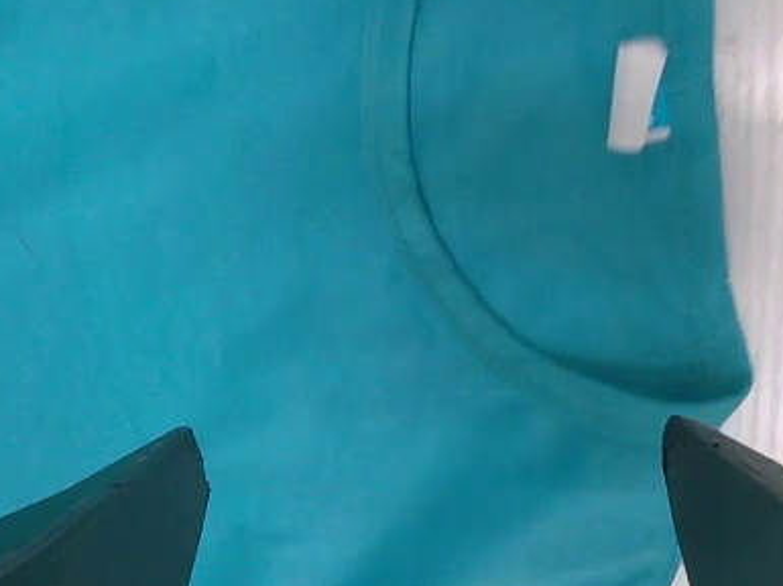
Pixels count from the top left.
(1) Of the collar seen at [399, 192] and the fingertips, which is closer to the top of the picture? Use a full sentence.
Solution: The collar seen at [399, 192] is closer to the top edge than the fingertips.
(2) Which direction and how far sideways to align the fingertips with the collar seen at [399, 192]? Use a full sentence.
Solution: To line the gripper up with the collar seen at [399, 192], it needs to move 11 mm to the left.
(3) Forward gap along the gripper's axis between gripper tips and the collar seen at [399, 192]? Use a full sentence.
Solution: Along the gripper's pointing direction, the collar seen at [399, 192] lies ahead of the fingertips by 101 mm.
